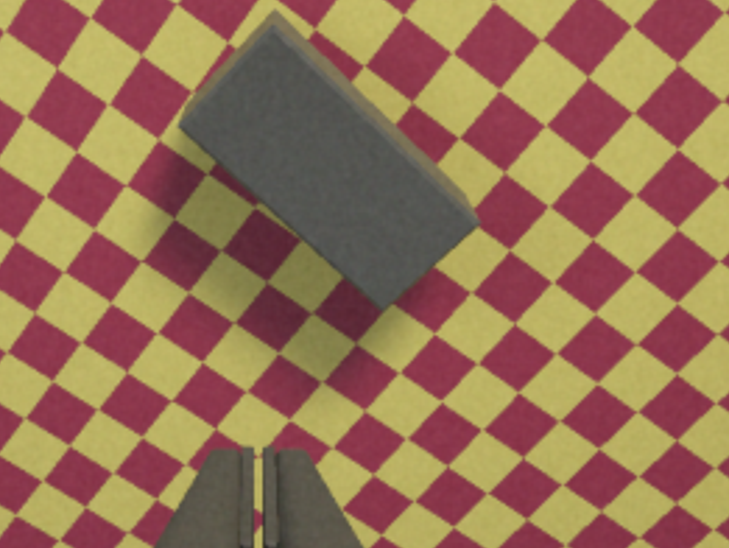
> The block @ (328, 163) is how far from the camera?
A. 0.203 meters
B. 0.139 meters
A. 0.203 meters
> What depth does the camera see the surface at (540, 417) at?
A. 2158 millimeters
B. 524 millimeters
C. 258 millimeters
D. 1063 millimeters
C. 258 millimeters
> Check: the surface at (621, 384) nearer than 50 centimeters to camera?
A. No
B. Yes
B. Yes
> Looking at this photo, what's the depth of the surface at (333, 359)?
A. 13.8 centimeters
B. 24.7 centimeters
B. 24.7 centimeters
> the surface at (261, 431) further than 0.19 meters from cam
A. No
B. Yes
B. Yes
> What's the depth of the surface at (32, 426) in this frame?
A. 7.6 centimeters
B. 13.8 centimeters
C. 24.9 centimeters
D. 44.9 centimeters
C. 24.9 centimeters
